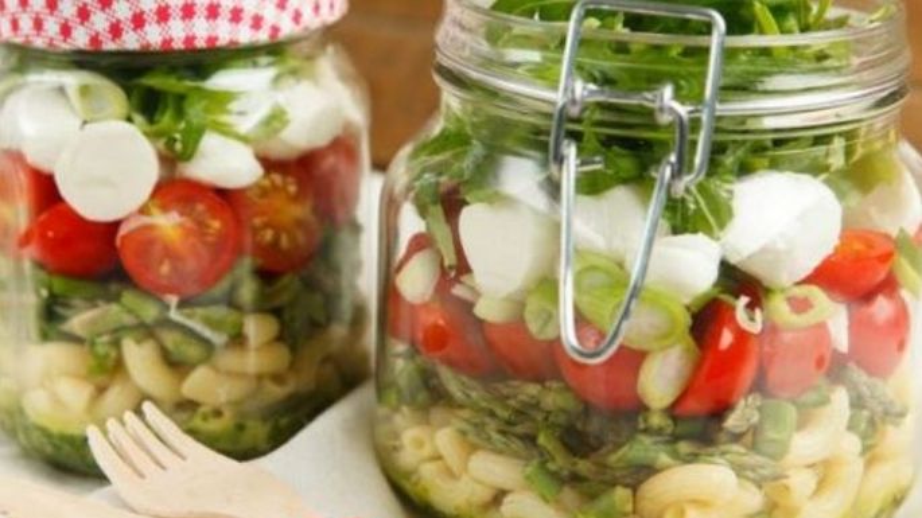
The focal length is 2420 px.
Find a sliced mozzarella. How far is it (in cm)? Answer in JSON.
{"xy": [781, 226], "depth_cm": 48.1}
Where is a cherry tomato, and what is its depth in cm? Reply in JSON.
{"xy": [179, 240], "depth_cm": 54.0}
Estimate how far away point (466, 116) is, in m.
0.520
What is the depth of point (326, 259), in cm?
57.8
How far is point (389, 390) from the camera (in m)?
0.544
